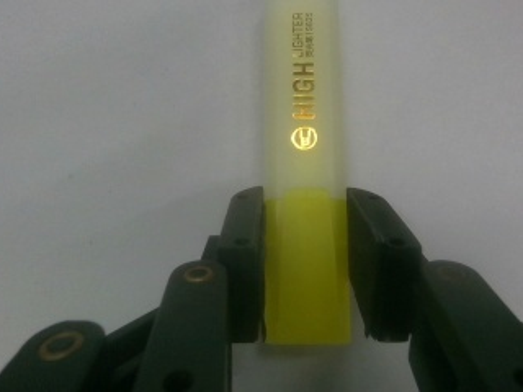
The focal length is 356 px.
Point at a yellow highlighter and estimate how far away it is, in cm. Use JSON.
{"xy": [306, 203], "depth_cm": 9.1}
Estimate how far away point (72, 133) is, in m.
0.120
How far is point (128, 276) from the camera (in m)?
0.110
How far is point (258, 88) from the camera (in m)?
0.126
